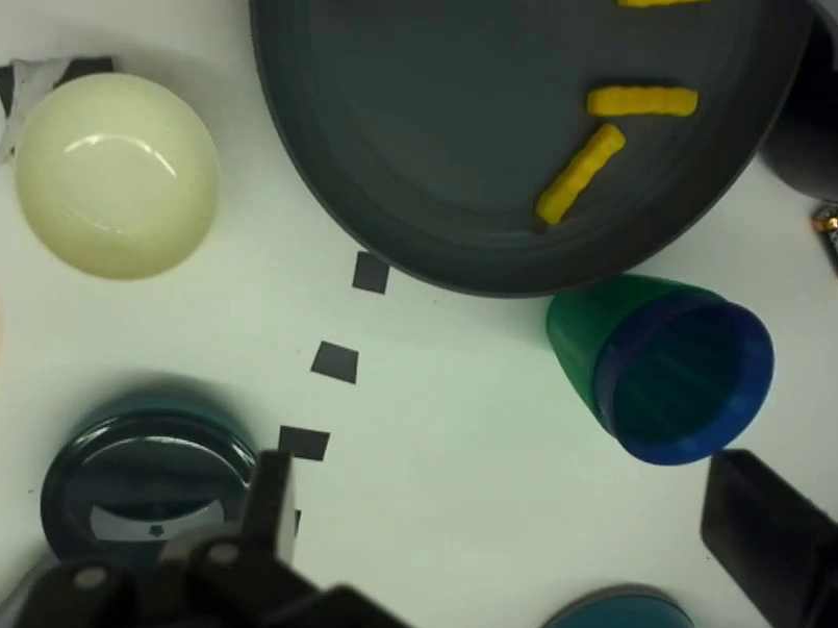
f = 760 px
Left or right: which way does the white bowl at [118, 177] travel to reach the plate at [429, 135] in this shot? Right.
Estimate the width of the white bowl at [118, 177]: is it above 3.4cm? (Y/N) Y.
